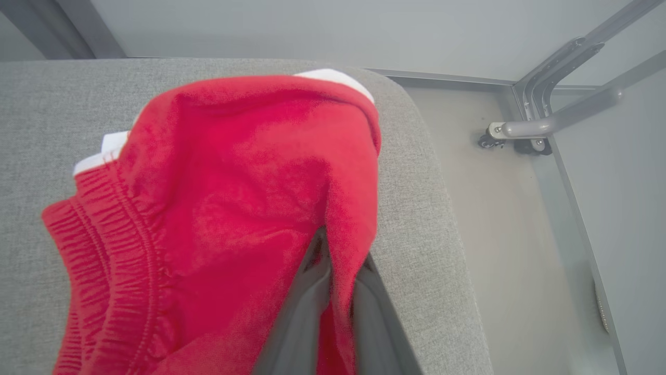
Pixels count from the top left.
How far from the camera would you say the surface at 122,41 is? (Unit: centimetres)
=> The depth is 44.7 centimetres.
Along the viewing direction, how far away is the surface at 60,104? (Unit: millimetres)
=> 171 millimetres.
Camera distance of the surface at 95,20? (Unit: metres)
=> I'd say 0.390 metres.
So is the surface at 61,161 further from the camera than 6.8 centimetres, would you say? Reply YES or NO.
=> YES
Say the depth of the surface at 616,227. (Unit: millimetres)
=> Maybe 477 millimetres.
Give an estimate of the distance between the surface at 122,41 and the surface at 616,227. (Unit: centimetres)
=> About 100.0 centimetres.
